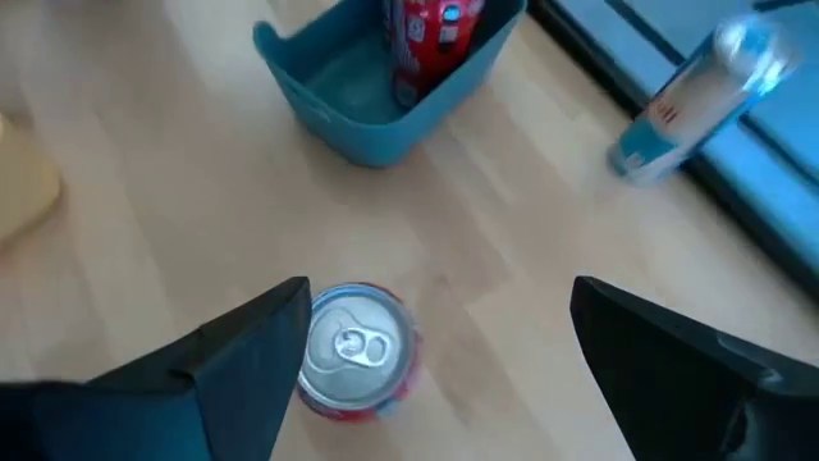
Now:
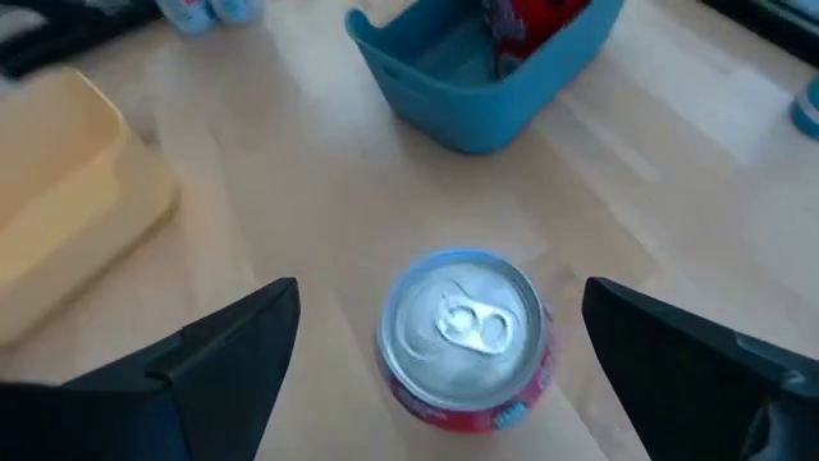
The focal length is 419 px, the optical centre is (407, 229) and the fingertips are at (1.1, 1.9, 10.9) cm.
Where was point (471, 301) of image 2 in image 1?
[360, 326]
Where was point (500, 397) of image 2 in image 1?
[380, 397]
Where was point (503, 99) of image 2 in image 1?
[398, 131]
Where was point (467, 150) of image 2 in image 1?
[364, 164]
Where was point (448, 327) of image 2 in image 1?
[343, 347]
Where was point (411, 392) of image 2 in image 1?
[315, 398]
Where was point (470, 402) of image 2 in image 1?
[358, 402]
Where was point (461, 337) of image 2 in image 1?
[352, 355]
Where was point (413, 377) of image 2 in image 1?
[316, 386]
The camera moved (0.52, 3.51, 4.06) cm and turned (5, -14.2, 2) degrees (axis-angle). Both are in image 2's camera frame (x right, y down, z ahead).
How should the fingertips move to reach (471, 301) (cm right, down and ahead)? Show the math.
Match in image 1: (360, 326)
Lens distortion: small
Without the rotation = (360, 326) rotated by (-5, 14.2, -2) degrees = (469, 366)
Shift in y = 366 - 301 = 65 px
Pixels from centre = 366 - 229 = 137 px
Depth = (focal length * move down - pixels from centre * move ahead) / shift = (419 * 3.51 - 137 * 4.06) / 65 = (1470.69 - 556.22) / 65 = 914.47 / 65 = 14.1 cm
Right of the camera = (x - centre x) * depth / focal length = (471 - 407) * 14.1 / 419 = 2.2 cm
Down from the camera = (y - centre y) * depth / focal length = (301 - 229) * 14.1 / 419 = 2.4 cm
From the fingertips = (right, down, depth) - fingertips = (2.2, 2.4, 14.1) - (1.1, 1.9, 10.9) = (1.1, 0.5, 3.2) cm
Between the fingers? no
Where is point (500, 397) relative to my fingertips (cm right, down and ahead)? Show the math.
Match in image 1: (380, 397)
Lens distortion: small
Without the rotation = (380, 397) rotated by (-5, 14.2, -2) degrees = (493, 444)
Shift in y = 444 - 397 = 47 px
Pixels from centre = 444 - 229 = 215 px
Depth = (focal length * move down - pixels from centre * move ahead) / shift = (419 * 3.51 - 215 * 4.06) / 47 = (1470.69 - 872.9) / 47 = 597.79 / 47 = 12.7 cm
Right of the camera = (x - centre x) * depth / focal length = (500 - 407) * 12.7 / 419 = 2.8 cm
Down from the camera = (y - centre y) * depth / focal length = (397 - 229) * 12.7 / 419 = 5.1 cm
From the fingertips = (right, down, depth) - fingertips = (2.8, 5.1, 12.7) - (1.1, 1.9, 10.9) = (1.7, 3.2, 1.8) cm
Between the fingers? no
